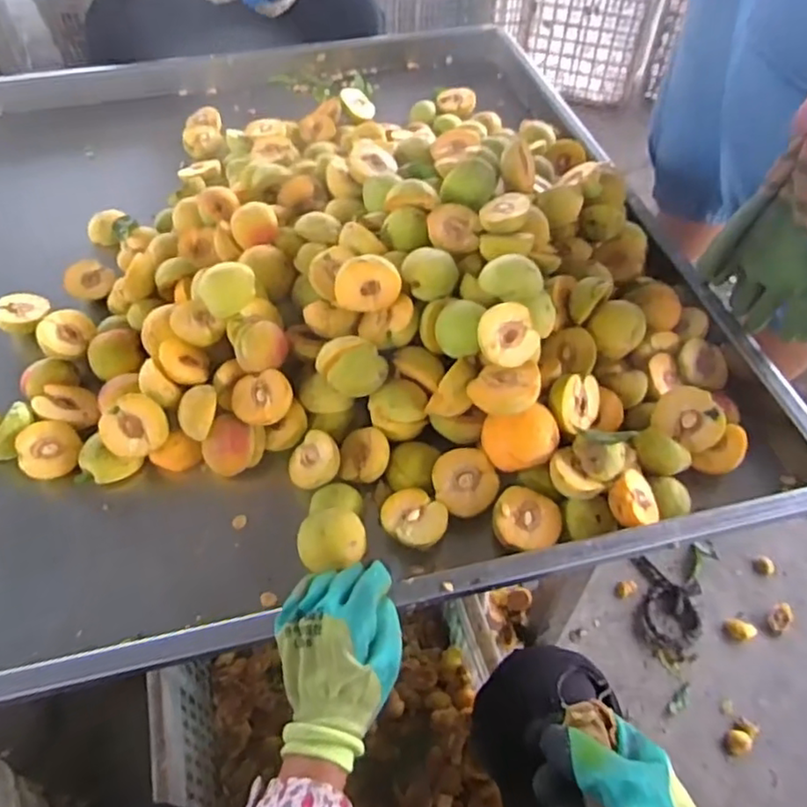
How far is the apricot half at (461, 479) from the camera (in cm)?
63.9
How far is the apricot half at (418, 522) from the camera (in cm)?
62.1
